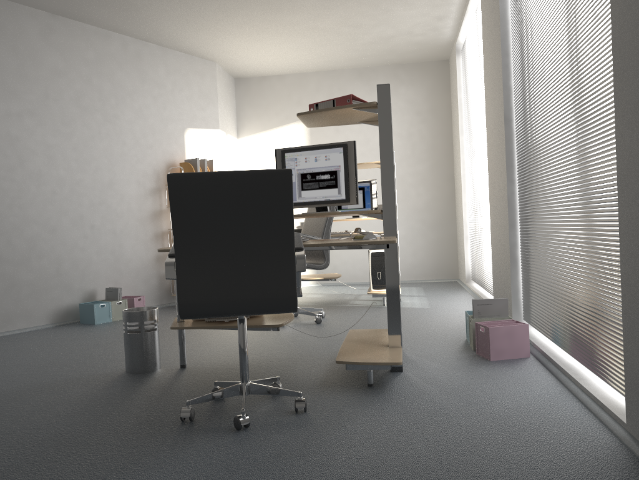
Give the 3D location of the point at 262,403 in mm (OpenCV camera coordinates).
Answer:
(-267, 763, 2588)

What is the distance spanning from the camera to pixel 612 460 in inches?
71.1

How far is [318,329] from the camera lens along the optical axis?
14.5ft

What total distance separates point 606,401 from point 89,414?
2243 millimetres

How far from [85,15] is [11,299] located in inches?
110

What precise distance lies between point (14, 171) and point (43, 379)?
2538 millimetres

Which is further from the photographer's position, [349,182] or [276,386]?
[349,182]

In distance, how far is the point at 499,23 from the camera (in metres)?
3.94

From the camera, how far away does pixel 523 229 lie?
3770 millimetres

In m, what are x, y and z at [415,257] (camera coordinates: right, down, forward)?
(1.32, 0.24, 7.60)

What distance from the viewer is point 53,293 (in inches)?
207

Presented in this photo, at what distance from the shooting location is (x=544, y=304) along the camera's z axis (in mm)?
3328

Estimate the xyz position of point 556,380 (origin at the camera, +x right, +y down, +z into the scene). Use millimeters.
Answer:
(1167, 690, 2727)

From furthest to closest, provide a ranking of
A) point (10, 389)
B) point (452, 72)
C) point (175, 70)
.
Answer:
point (452, 72), point (175, 70), point (10, 389)

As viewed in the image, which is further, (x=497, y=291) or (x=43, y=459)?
(x=497, y=291)

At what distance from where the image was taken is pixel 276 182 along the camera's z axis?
218 cm

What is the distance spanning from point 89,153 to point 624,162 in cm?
506

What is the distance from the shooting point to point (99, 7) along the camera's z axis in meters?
5.24

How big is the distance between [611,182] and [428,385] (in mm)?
1253

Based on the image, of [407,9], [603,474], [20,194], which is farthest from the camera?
[407,9]

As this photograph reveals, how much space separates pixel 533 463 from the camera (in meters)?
1.81

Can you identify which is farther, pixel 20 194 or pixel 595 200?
pixel 20 194

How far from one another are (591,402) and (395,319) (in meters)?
1.04
